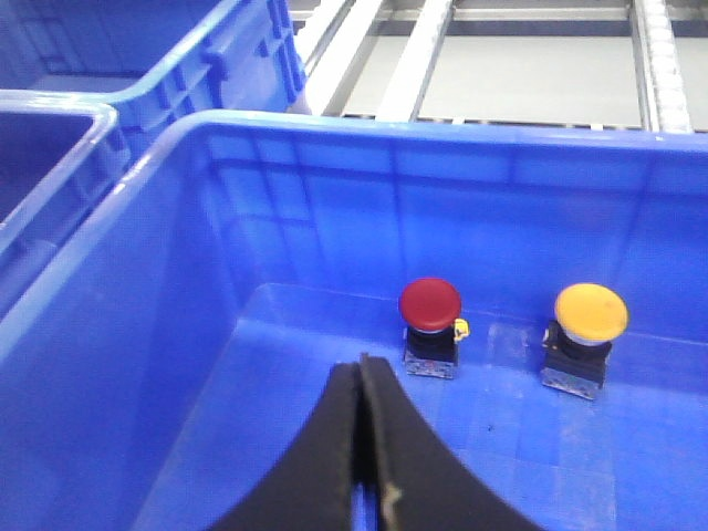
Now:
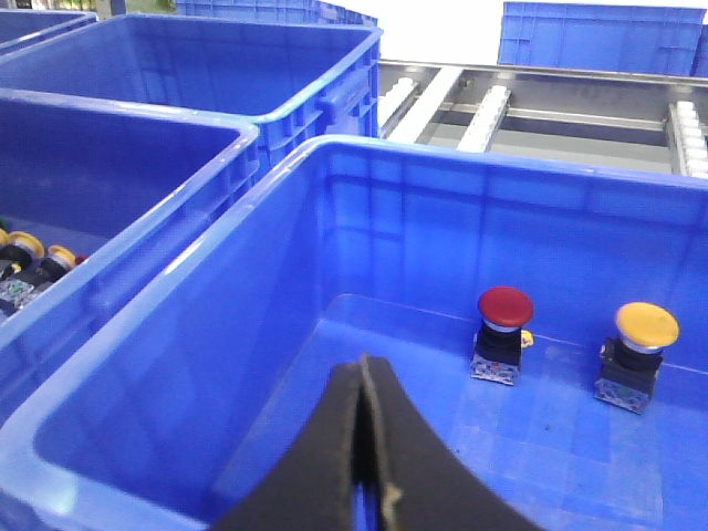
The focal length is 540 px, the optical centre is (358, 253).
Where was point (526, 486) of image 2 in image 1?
hidden
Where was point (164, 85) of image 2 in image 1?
[53, 38]
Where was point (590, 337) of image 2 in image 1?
[537, 310]
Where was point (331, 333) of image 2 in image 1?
[251, 336]
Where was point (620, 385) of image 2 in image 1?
[567, 374]
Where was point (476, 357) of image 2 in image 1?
[407, 355]
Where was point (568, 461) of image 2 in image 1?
[512, 468]
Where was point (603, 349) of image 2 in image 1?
[546, 334]
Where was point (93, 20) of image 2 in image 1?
out of view
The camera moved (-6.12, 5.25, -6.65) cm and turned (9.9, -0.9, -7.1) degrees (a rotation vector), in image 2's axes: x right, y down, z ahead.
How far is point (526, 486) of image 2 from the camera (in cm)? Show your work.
Match in image 1: hidden, so can't triangulate
Estimated depth ≈ 34.5 cm
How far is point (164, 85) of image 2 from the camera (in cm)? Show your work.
Match in image 1: (53, 38)
Lens distortion: small
With the camera's turn undone = (53, 38) rotated by (-9.9, 0.9, 7.1) degrees = (102, 109)
Disparity in x = 102 − 164 = -62 px
Pixels from centre = 102 − 358 = -256 px
Depth = (focal length × move right − pixels from centre × move ahead) / disparity = (540 × (-6.12) − (-256) × (-6.65)) / (-62) = (-3304.8 − 1702.4) / (-62) = -5007.2 / (-62) = 80.8 cm
